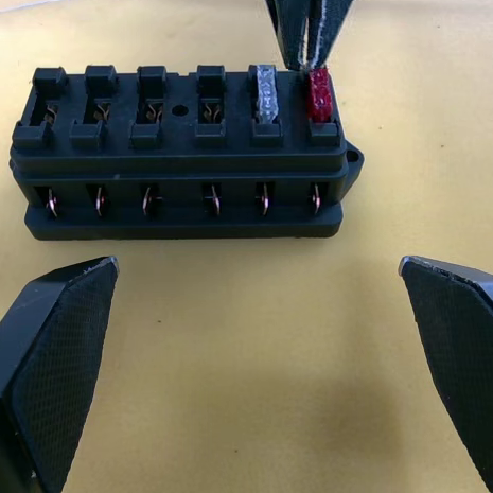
**Question:** Is the small black plastic fuse box at (x=183, y=154) too wide for a parallel gripper with a 1.1 inches stroke? Format: JSON
**Answer:** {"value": true}

**Question:** Which direction, right or left, would a robot push the grey translucent blade fuse at (x=263, y=93) to get it to the small black plastic fuse box at (x=183, y=154)? Format: JSON
**Answer:** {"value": "left"}

**Question:** If the robot picked up the small black plastic fuse box at (x=183, y=154), which horizontal direction would it need to carry it to reach the red translucent blade fuse at (x=318, y=93)? Format: JSON
**Answer:** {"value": "right"}

